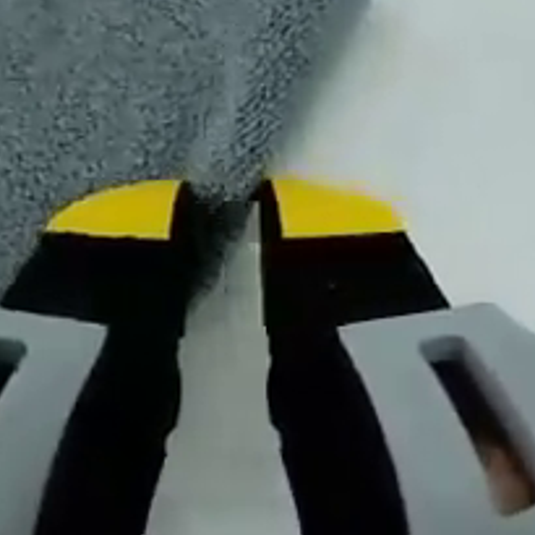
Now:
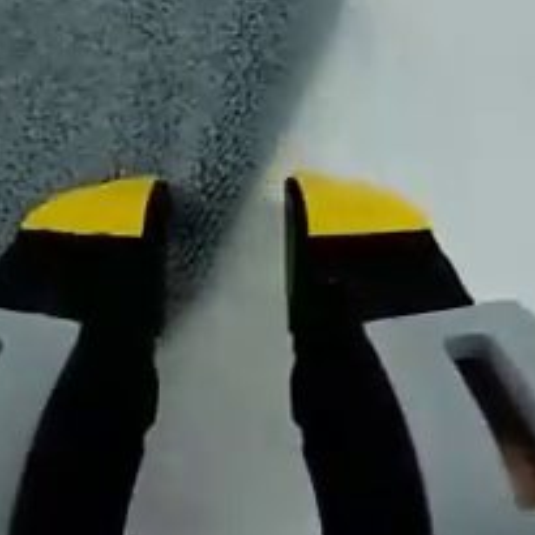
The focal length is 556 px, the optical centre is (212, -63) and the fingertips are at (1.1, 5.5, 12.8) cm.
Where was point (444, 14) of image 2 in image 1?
[465, 21]
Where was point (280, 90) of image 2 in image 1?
[309, 89]
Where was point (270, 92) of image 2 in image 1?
[296, 84]
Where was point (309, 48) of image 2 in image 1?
[335, 48]
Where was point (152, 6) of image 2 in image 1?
out of view
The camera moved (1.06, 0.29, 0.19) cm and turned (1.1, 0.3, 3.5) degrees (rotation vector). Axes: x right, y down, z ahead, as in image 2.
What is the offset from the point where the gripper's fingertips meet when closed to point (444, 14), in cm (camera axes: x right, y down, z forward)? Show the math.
In image 1: (465, 21)
Lens distortion: too large to triangulate
Depth: about 16.5 cm
Right of the camera: about 7.4 cm
Down from the camera: about 2.4 cm
Offset = (right, down, depth) - fingertips = (7.4, 2.4, 16.5) - (1.1, 5.5, 12.8) = (6.3, -3.1, 3.7) cm
Between the fingers? no
